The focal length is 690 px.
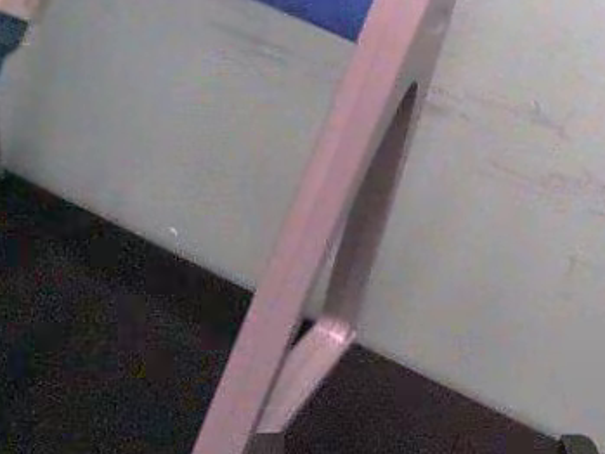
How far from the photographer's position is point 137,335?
1.309 ft

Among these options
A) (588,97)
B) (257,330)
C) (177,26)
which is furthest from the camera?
(177,26)

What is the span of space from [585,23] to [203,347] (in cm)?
28.0

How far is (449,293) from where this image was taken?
0.420m

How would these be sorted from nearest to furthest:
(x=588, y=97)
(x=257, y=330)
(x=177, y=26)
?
(x=257, y=330) < (x=588, y=97) < (x=177, y=26)

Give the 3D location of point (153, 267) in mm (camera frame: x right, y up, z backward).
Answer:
(-97, -27, -466)

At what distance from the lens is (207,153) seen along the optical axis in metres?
0.468

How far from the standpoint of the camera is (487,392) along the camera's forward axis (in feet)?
1.403

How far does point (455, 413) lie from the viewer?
0.408 meters

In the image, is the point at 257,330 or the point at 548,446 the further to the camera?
the point at 548,446

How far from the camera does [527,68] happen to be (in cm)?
37.0

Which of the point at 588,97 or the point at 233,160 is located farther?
the point at 233,160

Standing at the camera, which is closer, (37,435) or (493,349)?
(37,435)

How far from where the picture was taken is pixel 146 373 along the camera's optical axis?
372 millimetres

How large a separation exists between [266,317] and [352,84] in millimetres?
103

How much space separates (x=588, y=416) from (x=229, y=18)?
0.336 meters

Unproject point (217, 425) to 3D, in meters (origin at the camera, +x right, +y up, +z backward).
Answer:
(-0.036, -0.087, -0.303)

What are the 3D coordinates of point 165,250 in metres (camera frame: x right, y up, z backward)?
(-0.094, -0.016, -0.490)

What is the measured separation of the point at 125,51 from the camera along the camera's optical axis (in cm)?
47.0

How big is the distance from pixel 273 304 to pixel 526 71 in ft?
0.654

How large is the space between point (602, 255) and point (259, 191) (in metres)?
0.222

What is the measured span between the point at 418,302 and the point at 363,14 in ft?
0.695

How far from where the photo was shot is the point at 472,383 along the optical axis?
430mm
